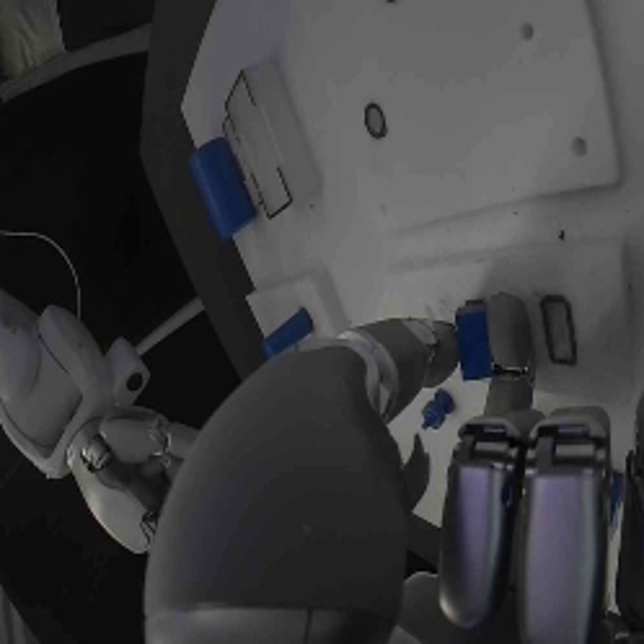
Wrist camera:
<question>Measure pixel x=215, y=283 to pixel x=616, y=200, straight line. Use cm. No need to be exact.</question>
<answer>Around 52 centimeters</answer>
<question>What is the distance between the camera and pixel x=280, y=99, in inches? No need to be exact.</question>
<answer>Around 7 inches</answer>
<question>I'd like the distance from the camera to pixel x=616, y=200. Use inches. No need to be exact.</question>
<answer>Around 3 inches</answer>
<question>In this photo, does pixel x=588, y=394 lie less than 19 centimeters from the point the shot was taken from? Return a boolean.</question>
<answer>True</answer>
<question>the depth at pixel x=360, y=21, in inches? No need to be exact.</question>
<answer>Around 5 inches</answer>
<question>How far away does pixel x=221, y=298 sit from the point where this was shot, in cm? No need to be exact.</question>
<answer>Around 55 centimeters</answer>
